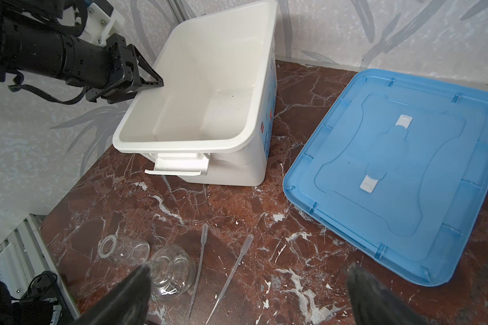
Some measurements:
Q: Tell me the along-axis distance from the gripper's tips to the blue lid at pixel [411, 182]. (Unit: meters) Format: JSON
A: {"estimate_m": 0.200}
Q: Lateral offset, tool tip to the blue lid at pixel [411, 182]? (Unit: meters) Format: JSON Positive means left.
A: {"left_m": -0.266}
